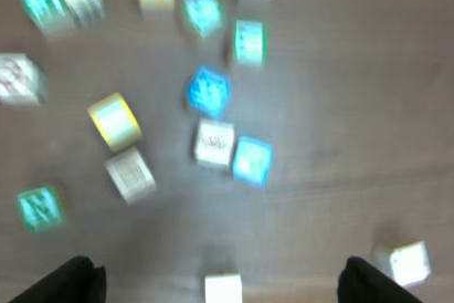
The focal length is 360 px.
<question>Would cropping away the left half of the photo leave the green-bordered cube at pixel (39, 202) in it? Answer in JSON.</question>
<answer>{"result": "no"}</answer>
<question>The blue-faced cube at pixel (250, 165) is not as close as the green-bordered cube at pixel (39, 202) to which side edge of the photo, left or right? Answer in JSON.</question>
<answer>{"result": "left"}</answer>
